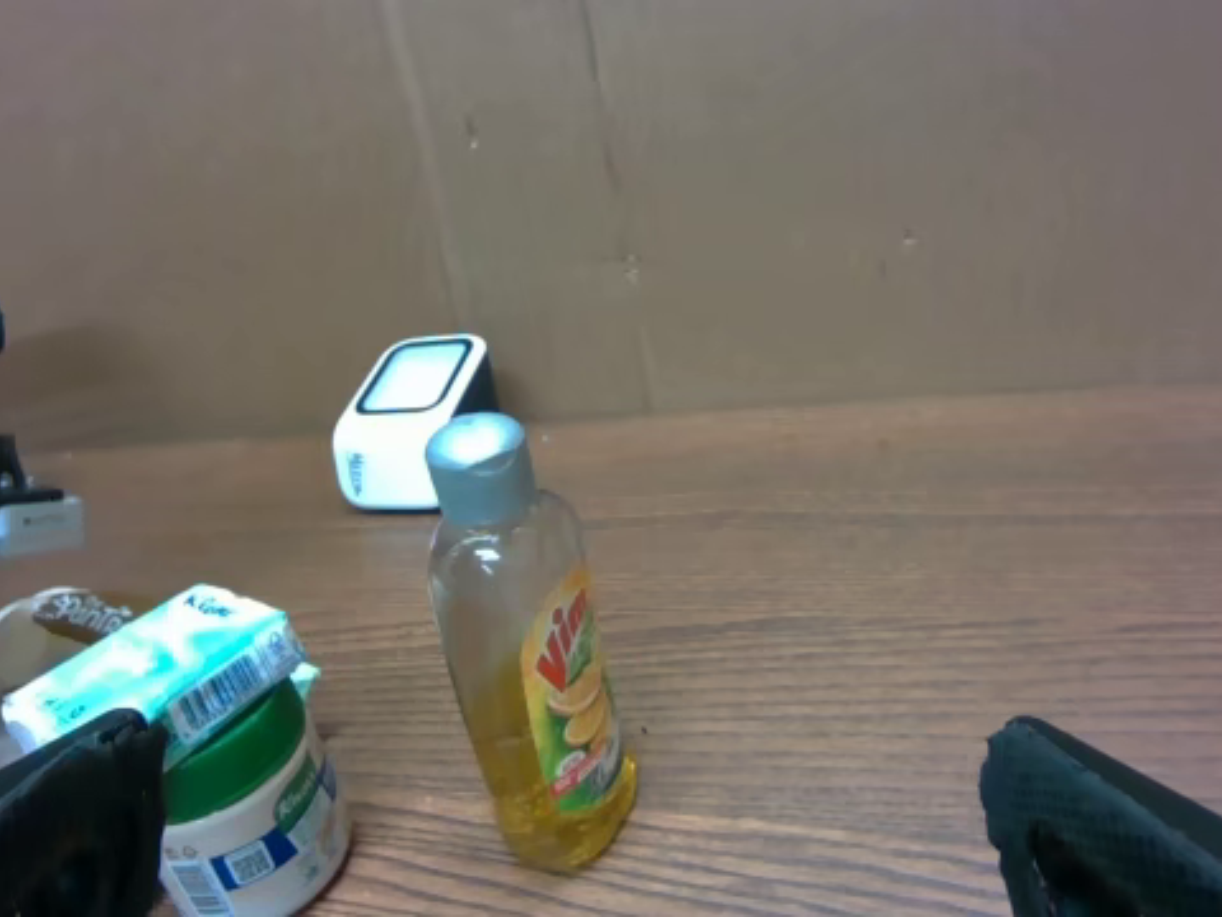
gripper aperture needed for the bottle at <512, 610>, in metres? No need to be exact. That'd be about 0.05m.
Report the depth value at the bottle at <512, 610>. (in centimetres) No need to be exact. 25cm from the camera.
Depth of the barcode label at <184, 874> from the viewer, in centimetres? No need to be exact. It's 28cm away.
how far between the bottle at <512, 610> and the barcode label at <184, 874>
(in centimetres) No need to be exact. Estimated: 15cm.
